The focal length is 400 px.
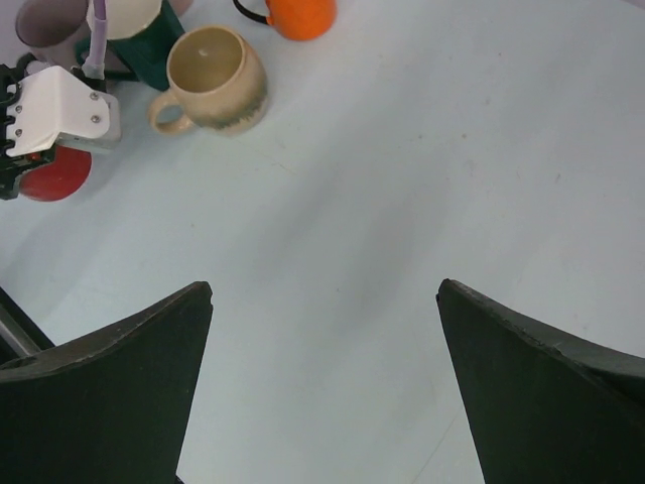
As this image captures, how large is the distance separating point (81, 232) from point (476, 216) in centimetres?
44.7

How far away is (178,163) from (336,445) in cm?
35.3

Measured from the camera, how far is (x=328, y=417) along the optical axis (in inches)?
14.58

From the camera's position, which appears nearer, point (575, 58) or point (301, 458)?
point (301, 458)

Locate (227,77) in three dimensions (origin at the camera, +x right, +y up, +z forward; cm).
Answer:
(-11.5, 19.4, 45.4)

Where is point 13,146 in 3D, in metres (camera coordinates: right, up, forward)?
(-0.225, 0.070, 0.279)

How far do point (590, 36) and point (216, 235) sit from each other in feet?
1.57

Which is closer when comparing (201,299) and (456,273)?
(201,299)

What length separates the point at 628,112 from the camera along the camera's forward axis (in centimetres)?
41.4

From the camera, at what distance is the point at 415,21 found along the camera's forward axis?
47.9 cm

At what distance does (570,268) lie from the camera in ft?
1.24

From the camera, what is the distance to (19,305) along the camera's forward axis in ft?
1.46

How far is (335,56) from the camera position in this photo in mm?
480

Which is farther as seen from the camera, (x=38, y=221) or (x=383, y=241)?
(x=38, y=221)

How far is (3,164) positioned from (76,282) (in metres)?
0.19

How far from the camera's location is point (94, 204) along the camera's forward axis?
46.8 centimetres

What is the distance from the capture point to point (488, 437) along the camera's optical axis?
105 mm
